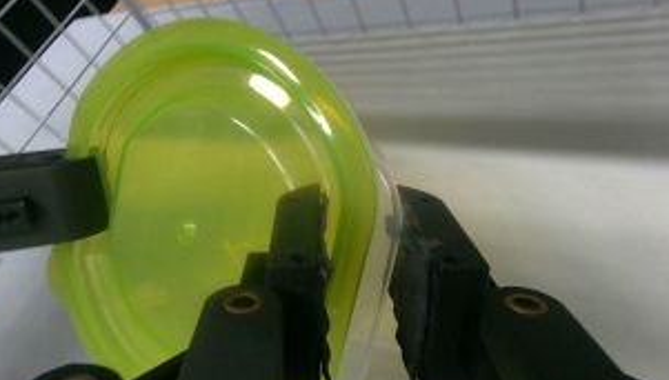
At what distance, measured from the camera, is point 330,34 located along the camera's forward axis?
0.27 metres

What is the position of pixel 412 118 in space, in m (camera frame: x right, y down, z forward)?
(0.033, -0.030, 0.209)

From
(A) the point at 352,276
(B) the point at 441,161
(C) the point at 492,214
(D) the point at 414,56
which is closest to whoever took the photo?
(A) the point at 352,276

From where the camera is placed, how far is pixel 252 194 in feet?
0.40

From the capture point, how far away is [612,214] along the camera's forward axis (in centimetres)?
15.4

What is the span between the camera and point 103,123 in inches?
5.34

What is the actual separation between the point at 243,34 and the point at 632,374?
0.13m

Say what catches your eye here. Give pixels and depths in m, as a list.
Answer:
- tub (196,187): 0.128 m

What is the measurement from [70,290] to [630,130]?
183 mm

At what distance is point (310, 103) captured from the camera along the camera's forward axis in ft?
0.37

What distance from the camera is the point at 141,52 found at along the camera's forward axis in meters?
0.13

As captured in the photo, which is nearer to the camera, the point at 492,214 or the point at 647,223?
the point at 647,223

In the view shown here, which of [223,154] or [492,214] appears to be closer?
[223,154]

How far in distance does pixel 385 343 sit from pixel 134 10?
274 millimetres

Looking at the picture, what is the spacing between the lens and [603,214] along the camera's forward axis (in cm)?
15.5

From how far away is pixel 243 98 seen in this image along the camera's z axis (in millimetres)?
127

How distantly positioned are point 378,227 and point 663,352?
0.284 ft

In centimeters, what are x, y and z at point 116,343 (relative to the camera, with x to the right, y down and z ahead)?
(-5.8, 4.1, 12.4)
